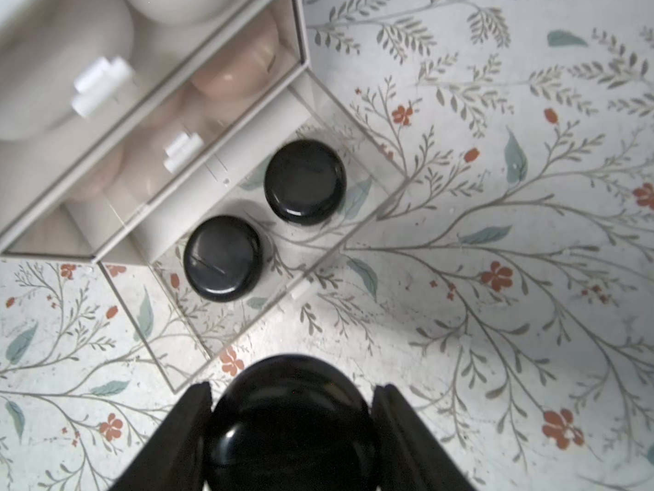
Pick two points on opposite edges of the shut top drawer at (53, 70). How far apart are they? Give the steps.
Real size ≈ 4.8 cm
Edges: (6, 18), (119, 142)
Size in pixels = √((119 − 6)² + (142 − 18)²) = 168 px
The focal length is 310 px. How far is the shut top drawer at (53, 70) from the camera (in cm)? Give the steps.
Depth = focal length × real size ÷ size in pixels = 310 × 4.8 ÷ 168 = 8.9 cm
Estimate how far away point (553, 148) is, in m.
0.183
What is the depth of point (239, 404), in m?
0.085
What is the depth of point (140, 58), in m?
0.112
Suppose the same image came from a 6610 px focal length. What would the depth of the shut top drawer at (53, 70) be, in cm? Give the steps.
Depth = focal length × real size ÷ size in pixels = 6610 × 4.8 ÷ 168 = 188.9 cm
